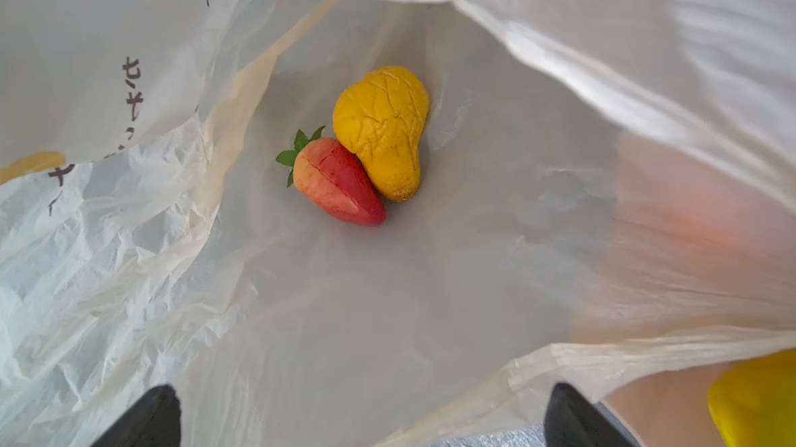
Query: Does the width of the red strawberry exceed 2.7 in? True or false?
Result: False
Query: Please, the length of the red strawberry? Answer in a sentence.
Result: Lengthwise, the red strawberry comes in at around 2.9 in.
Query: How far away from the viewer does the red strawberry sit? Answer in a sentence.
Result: The red strawberry appears at a camera distance of 12.1 in.
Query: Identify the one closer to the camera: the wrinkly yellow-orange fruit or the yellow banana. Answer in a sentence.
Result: Of the wrinkly yellow-orange fruit and the yellow banana, the camera is closer to the yellow banana.
